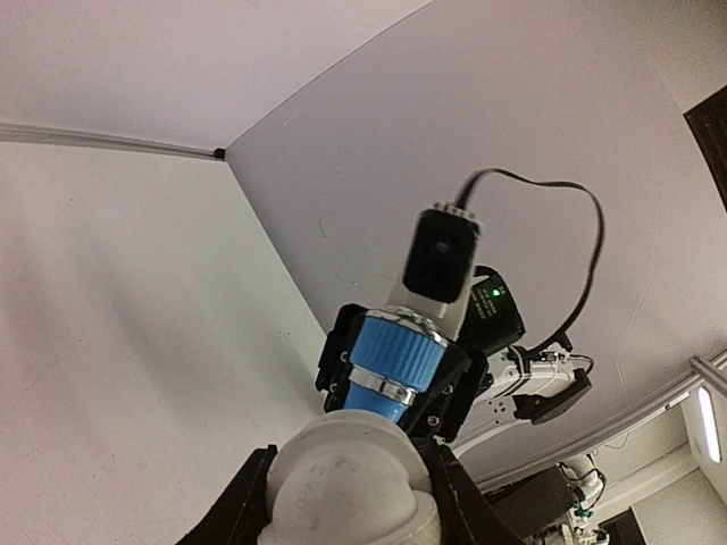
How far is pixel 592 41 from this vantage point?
0.625 m

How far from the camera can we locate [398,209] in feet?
2.656

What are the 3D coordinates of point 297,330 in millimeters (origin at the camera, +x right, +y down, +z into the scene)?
(-114, 131, 765)

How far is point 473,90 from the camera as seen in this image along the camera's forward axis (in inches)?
28.60

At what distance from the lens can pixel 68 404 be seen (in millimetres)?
302

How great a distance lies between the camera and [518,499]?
4.384ft

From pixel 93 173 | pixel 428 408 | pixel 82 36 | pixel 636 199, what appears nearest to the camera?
pixel 428 408

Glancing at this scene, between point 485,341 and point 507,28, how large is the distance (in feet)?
2.373

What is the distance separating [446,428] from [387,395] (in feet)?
0.291

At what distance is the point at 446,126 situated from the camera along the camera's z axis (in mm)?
755

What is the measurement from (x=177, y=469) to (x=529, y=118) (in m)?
0.846

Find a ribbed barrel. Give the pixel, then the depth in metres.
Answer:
(393,361), 0.175 metres

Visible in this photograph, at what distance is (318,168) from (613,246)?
66.8 centimetres

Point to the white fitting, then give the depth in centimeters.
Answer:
(347, 483), 6.6 centimeters

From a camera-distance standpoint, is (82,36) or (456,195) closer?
(82,36)

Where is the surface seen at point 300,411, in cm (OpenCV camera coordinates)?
(-9.3, 25.3, 63.4)

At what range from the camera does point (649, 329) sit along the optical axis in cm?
68.2

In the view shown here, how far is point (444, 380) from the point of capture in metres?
0.204

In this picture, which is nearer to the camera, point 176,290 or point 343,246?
point 176,290
